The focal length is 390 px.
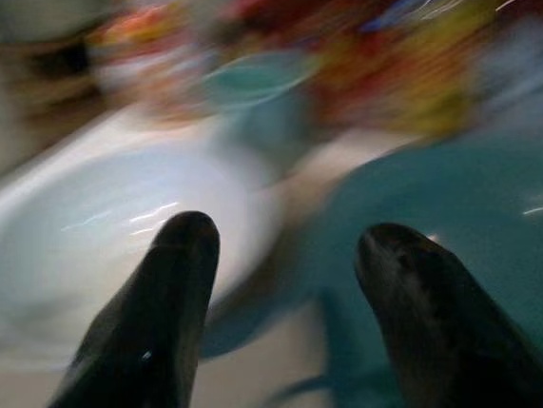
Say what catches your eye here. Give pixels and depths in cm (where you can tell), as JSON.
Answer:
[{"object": "teal cup", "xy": [254, 82]}, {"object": "teal plate", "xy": [449, 192]}, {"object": "white bowl", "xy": [98, 240], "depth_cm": 25.5}]

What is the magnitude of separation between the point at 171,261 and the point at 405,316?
0.05 m

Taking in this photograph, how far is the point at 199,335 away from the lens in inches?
2.97

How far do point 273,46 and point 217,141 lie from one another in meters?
0.12

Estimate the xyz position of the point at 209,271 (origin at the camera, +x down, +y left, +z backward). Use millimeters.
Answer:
(16, 14, -88)

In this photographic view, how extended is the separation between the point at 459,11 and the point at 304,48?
0.12 m

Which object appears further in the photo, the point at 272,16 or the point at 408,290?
the point at 272,16

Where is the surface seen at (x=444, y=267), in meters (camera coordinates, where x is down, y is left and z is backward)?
(0.012, -0.033, -0.075)

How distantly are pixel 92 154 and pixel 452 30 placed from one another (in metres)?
0.35

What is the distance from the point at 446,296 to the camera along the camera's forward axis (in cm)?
6.8

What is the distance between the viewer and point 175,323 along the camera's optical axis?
0.202ft

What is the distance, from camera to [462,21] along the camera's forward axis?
269 mm

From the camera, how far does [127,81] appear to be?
0.39m

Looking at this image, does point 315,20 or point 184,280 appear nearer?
point 184,280

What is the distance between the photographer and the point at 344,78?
0.32 m

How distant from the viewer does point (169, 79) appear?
0.39 metres

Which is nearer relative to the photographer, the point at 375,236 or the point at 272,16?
the point at 375,236

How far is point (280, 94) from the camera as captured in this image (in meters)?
0.29
